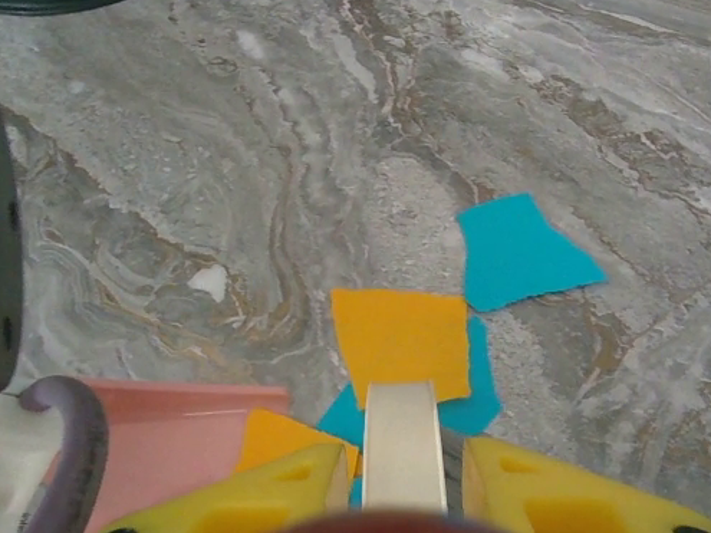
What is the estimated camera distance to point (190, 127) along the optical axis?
1.141ft

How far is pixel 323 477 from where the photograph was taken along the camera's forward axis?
0.08 metres

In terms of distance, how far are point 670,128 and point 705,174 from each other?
0.04 meters

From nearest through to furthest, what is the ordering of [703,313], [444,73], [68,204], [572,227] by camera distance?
[703,313] → [572,227] → [68,204] → [444,73]

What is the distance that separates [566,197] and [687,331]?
93mm

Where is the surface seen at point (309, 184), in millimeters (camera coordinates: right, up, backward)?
(-25, 46, -320)

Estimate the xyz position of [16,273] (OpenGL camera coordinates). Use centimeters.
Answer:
(-6.4, -0.1, -11.0)

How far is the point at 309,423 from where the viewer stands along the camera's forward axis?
255mm

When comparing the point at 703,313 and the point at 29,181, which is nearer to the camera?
the point at 703,313

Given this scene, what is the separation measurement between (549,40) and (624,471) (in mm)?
274

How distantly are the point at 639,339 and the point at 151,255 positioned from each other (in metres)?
0.25

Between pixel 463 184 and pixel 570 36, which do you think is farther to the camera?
pixel 570 36

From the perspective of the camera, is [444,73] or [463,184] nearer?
[463,184]

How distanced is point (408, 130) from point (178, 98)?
0.15m

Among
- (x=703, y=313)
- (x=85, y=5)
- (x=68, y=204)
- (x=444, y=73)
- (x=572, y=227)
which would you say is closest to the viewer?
(x=703, y=313)

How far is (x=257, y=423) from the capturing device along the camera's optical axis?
25.2 cm

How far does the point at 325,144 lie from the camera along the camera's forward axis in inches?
13.12

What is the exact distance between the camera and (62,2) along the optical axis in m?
0.40

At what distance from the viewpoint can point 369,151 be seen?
1.076ft

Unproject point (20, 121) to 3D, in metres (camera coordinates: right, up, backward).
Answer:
(-0.207, 0.090, -0.360)

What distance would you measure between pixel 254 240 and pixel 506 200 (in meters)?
0.14

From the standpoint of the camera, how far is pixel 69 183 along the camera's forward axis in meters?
0.33

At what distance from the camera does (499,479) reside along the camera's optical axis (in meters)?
0.07
